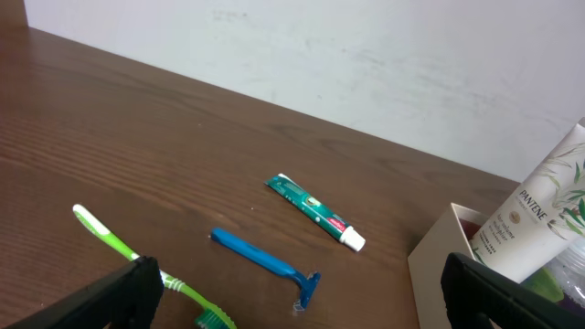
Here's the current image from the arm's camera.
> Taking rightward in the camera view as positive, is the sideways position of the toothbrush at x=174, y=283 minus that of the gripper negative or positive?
negative
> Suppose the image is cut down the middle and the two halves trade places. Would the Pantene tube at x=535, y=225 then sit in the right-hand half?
no
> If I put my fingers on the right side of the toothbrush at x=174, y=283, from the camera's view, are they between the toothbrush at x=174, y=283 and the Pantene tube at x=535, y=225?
yes
